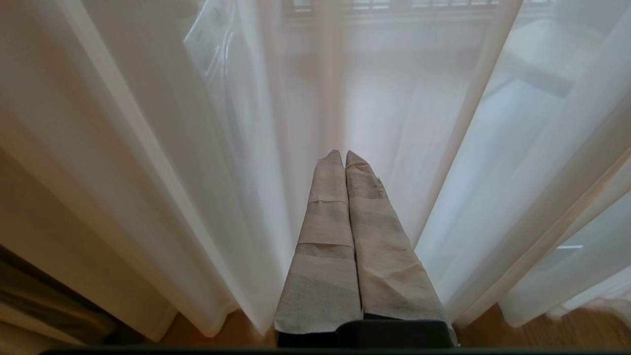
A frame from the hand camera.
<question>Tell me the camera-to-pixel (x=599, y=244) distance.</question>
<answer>0.741m</answer>
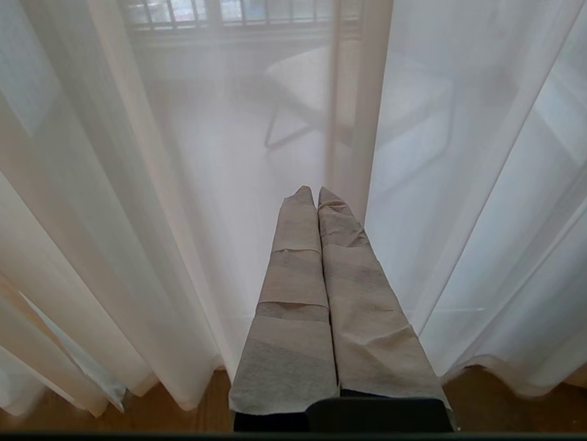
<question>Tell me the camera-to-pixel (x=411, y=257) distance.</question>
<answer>0.708m</answer>
